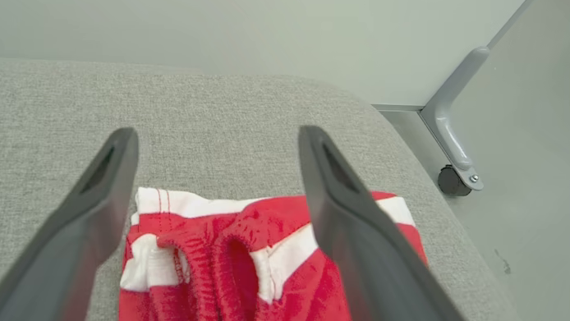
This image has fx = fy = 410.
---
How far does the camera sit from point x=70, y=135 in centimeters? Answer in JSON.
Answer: {"value_cm": 22.4}
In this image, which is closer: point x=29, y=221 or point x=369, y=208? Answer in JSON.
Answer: {"value": "point x=369, y=208"}
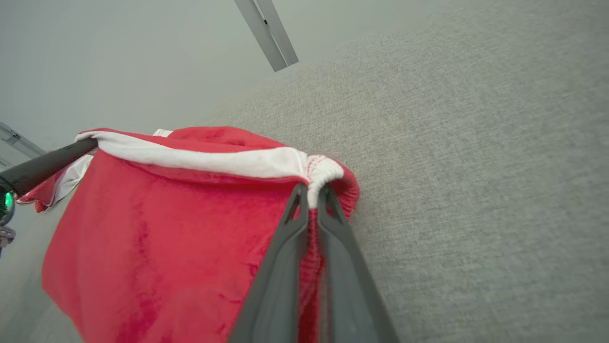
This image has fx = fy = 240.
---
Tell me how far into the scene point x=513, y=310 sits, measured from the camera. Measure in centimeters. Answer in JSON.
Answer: {"value_cm": 7.6}
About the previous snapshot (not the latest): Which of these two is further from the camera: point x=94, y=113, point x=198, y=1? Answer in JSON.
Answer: {"value": "point x=198, y=1"}
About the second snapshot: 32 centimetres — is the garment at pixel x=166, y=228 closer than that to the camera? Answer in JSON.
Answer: {"value": true}
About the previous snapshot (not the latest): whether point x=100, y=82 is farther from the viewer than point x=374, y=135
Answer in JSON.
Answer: {"value": false}
